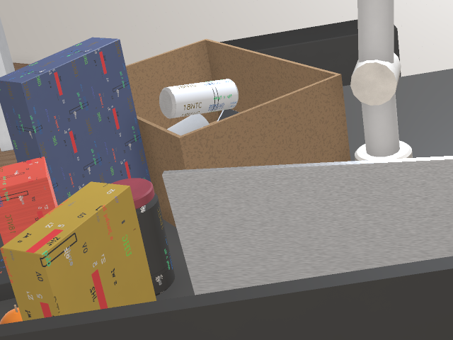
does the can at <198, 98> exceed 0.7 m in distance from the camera yep
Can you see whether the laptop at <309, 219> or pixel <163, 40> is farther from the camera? pixel <163, 40>
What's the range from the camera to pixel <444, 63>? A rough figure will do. 3.6 m
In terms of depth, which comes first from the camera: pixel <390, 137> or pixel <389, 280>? pixel <389, 280>
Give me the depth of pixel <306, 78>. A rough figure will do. 1.4 m
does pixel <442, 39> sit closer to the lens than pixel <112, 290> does nope
